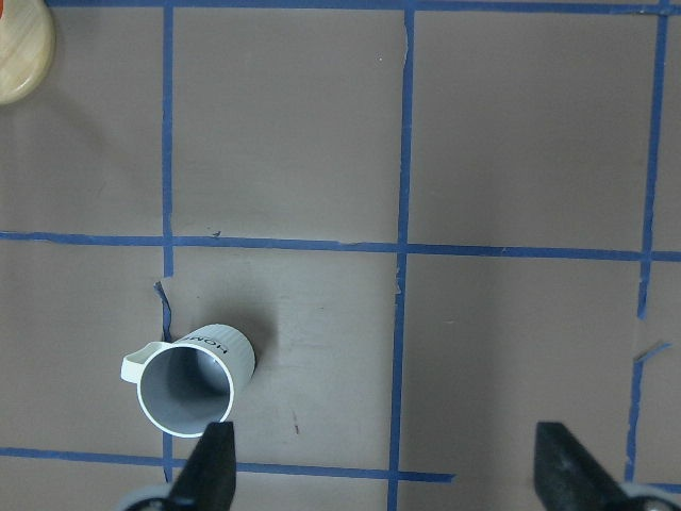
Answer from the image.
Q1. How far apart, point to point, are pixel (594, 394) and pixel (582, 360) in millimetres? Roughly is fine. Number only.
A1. 37

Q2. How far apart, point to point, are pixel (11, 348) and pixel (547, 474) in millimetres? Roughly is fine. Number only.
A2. 567

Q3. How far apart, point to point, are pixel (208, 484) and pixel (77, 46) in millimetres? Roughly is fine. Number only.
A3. 522

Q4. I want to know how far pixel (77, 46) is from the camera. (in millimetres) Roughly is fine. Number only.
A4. 498

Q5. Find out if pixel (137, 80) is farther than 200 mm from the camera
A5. Yes

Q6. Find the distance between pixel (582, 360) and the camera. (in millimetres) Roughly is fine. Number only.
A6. 499

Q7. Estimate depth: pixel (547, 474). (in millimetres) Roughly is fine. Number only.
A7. 137

